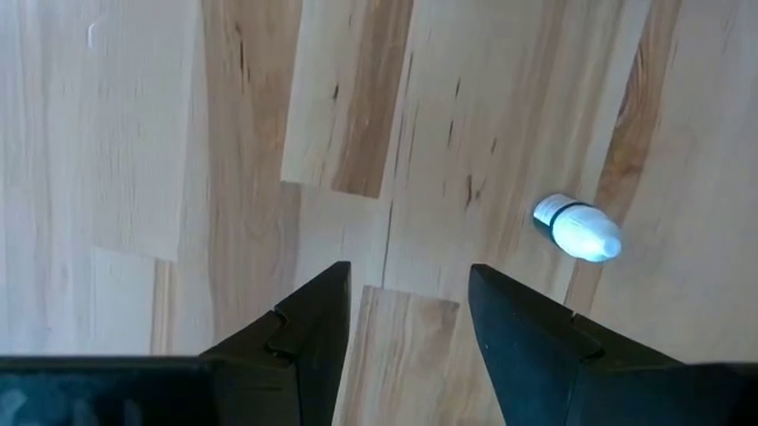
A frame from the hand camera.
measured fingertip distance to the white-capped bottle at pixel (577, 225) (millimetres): 61
